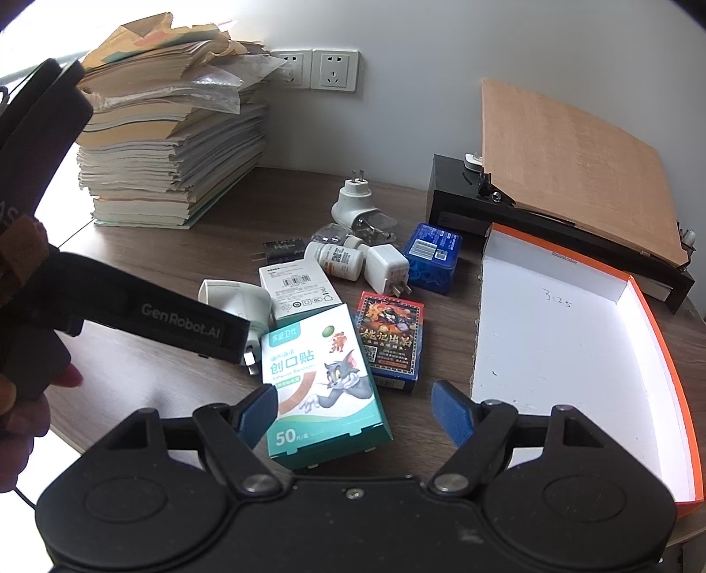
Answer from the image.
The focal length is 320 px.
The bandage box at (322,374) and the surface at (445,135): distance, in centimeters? 50.9 cm
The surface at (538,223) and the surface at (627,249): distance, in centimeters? 15.7 cm
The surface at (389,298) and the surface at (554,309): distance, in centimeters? 21.0 cm
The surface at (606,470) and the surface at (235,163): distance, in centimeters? 57.7 cm
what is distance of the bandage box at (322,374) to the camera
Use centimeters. 20.3 cm
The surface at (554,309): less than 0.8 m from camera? Yes
